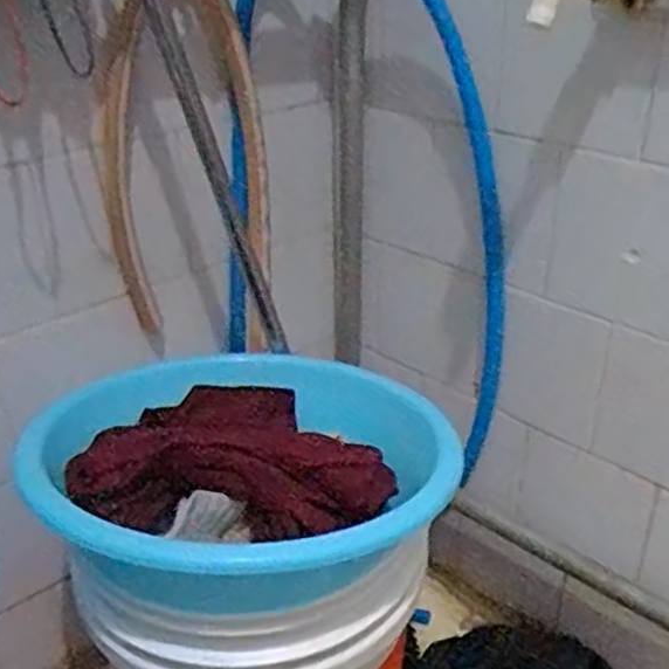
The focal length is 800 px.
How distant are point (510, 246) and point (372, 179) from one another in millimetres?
180

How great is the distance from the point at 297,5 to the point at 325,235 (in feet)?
0.847

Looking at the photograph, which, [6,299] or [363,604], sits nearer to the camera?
[363,604]

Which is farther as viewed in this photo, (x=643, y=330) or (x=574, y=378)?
(x=574, y=378)

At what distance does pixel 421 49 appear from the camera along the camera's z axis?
0.773m

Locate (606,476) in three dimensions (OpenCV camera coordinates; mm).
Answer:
(275, 144, 803)

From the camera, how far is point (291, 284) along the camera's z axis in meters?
0.971

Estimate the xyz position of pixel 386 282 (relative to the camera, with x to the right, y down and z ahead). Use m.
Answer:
(0.060, -0.059, 0.922)

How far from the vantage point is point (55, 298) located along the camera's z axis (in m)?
0.755

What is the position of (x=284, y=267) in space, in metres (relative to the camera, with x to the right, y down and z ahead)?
(-0.059, -0.080, 0.960)

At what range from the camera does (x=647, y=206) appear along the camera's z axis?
2.240 feet

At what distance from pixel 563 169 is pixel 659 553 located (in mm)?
386

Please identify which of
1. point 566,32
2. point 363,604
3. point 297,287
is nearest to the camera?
point 363,604

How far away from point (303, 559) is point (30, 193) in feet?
1.312

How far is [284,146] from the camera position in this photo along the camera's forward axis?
35.23 inches

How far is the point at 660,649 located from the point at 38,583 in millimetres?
674

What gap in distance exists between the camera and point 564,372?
803 millimetres

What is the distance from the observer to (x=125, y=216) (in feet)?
2.500

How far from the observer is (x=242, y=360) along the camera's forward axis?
2.553ft

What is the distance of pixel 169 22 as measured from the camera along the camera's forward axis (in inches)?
27.91

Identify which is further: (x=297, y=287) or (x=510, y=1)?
(x=297, y=287)

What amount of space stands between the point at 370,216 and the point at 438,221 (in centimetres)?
8.1

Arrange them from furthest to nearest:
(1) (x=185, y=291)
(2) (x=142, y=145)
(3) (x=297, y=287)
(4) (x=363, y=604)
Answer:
(3) (x=297, y=287), (1) (x=185, y=291), (2) (x=142, y=145), (4) (x=363, y=604)
